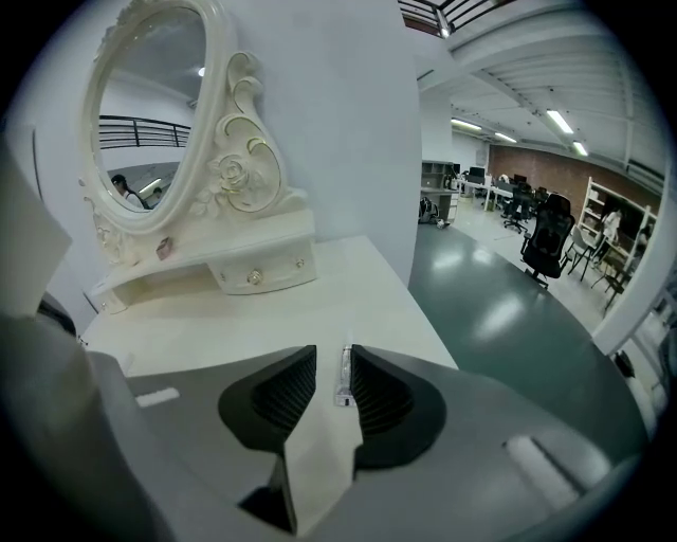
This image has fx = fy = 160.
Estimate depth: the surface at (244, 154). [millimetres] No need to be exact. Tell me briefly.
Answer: About 223 millimeters from the camera.
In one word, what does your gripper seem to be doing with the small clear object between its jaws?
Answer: Grasping
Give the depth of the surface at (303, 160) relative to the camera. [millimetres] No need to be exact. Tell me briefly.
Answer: I'd estimate 276 millimeters.
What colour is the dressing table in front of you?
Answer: White or cream
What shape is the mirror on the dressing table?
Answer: The mirror is oval.
